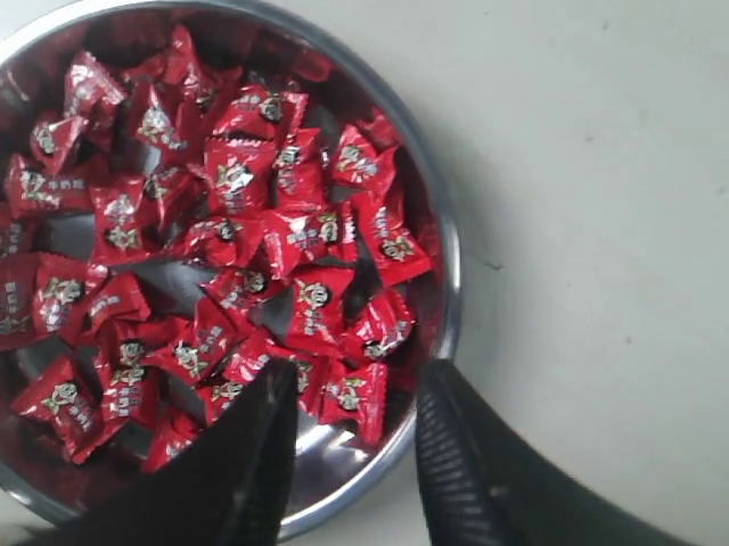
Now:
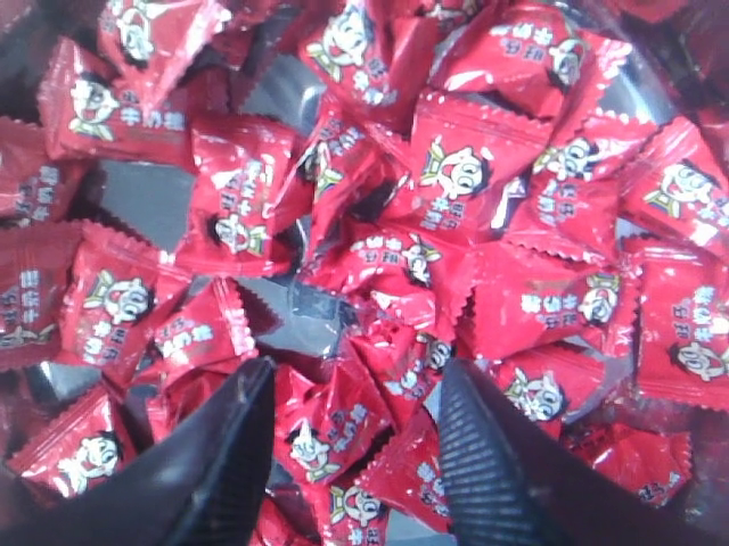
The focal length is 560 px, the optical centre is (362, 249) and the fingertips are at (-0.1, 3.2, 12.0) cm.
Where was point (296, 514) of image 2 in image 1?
[195, 413]
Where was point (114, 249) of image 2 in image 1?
[58, 265]
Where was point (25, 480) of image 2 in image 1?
[21, 418]
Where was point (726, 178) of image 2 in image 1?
[373, 149]
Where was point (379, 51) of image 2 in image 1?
[169, 122]
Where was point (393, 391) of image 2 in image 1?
[226, 306]
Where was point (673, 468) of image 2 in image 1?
[401, 318]
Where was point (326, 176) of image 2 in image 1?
[158, 191]
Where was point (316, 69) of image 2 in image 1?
[144, 140]
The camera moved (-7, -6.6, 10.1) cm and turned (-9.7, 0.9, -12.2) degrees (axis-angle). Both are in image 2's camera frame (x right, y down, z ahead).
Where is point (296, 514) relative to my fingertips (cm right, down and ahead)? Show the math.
Same point in image 1: (195, 413)
Lens distortion: small
With the camera's turn undone = (195, 413) rotated by (9.7, -0.9, 12.2) degrees = (170, 277)
Disparity in y = 277 - 514 = -237 px
Pixels from centre = 277 - 249 = 28 px
Depth = (focal length * move down - pixels from centre * move ahead) / disparity = (560 * (-6.6) - 28 * 10.1) / (-237) = (-3696 - 282.8) / (-237) = -3978.8 / (-237) = 16.8 cm
Right of the camera = (x - centre x) * depth / focal length = (296 - 362) * 16.8 / 560 = -2.0 cm
Down from the camera = (y - centre y) * depth / focal length = (514 - 249) * 16.8 / 560 = 8.0 cm
From the fingertips = (right, down, depth) - fingertips = (-2.0, 8.0, 16.8) - (-0.1, 3.2, 12.0) = (-1.9, 4.8, 4.8) cm
Is that point where the fingertips would close? no
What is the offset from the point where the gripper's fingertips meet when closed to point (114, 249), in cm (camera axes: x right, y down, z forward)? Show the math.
Same point in image 1: (58, 265)
Lens distortion: small
With the camera's turn undone = (58, 265) rotated by (9.7, -0.9, 12.2) degrees = (54, 102)
Disparity in y = 102 - 249 = -147 px
Pixels from centre = 102 - 249 = -147 px
Depth = (focal length * move down - pixels from centre * move ahead) / disparity = (560 * (-6.6) - (-147) * 10.1) / (-147) = (-3696 - (-1484.7)) / (-147) = -2211.3 / (-147) = 15.0 cm
Right of the camera = (x - centre x) * depth / focal length = (114 - 362) * 15.0 / 560 = -6.6 cm
Down from the camera = (y - centre y) * depth / focal length = (249 - 249) * 15.0 / 560 = 0.0 cm
From the fingertips = (right, down, depth) - fingertips = (-6.6, 0.0, 15.0) - (-0.1, 3.2, 12.0) = (-6.5, -3.2, 3.0) cm
Is that point where the fingertips would close? no
